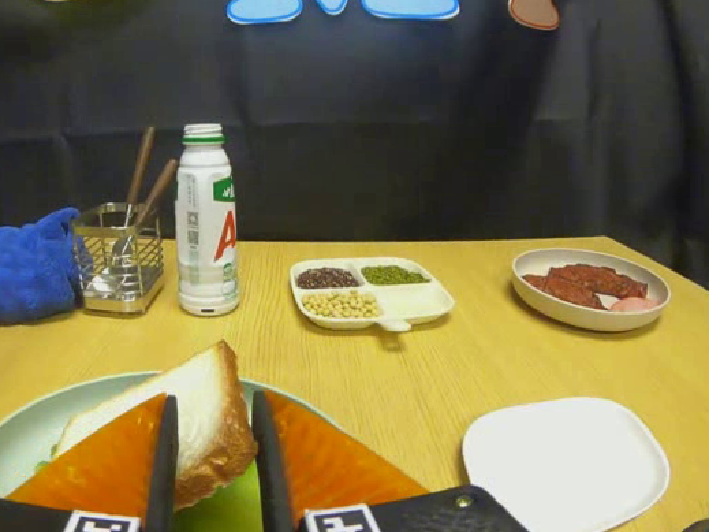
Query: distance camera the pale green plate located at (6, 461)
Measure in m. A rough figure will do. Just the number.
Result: 0.16
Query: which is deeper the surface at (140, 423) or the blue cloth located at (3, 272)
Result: blue cloth located at (3, 272)
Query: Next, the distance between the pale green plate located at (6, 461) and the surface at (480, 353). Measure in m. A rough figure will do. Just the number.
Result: 0.35
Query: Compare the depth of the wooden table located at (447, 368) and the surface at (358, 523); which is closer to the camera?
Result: surface at (358, 523)
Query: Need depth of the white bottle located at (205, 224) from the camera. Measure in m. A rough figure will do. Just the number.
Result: 0.39
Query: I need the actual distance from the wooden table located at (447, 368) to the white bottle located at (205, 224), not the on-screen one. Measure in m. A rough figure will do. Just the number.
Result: 0.25
